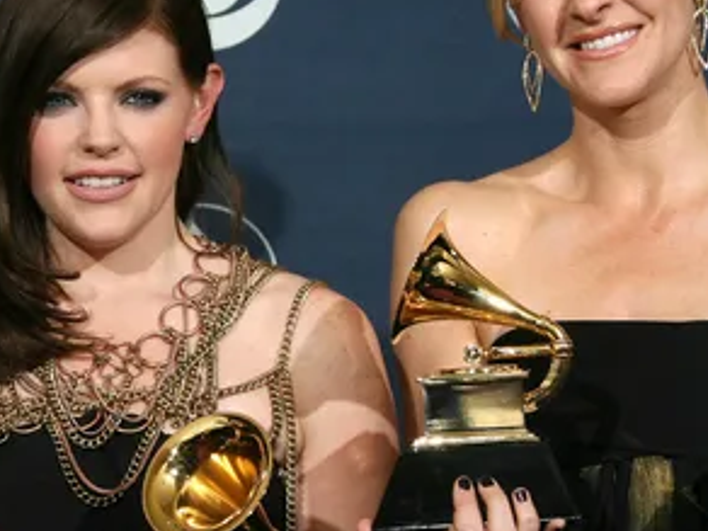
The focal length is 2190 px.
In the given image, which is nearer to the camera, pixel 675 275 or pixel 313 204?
pixel 675 275

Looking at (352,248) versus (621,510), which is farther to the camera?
(352,248)

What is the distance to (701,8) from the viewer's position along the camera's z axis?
2.93m

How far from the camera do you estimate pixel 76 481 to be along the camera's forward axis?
2.82 metres

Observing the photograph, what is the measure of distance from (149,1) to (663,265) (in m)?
0.75

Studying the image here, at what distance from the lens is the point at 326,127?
151 inches

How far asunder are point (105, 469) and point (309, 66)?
1189 millimetres

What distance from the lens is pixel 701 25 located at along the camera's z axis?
118 inches

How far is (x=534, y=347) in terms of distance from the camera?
2.58 meters

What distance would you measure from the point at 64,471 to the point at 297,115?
1.17 m

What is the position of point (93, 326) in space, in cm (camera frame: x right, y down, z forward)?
(-35, 8, 296)

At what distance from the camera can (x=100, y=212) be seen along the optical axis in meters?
2.88

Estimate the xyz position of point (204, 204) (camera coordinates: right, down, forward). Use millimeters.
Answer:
(-265, -108, 3901)

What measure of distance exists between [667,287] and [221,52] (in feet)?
4.04

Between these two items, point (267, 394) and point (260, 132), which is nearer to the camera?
point (267, 394)

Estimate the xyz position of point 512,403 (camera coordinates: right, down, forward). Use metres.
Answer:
(0.18, 0.16, 2.52)

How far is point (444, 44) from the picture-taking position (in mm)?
3856

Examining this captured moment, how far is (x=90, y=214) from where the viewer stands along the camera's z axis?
113 inches

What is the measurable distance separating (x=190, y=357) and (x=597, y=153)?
61 centimetres

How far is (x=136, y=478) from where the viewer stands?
282 cm

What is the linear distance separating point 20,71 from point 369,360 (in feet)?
2.06
